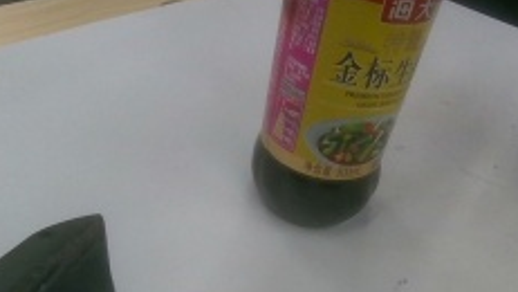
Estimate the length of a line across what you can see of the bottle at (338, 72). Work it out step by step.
Physical span: about 5.6 cm
Opposite edges: (273, 60), (407, 86)
Span in the image = sqrt((407 - 273)^2 + (86 - 60)^2) = 136 px
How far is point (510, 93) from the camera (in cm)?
40.2
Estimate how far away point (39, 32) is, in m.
0.384
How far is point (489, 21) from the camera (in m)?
0.527
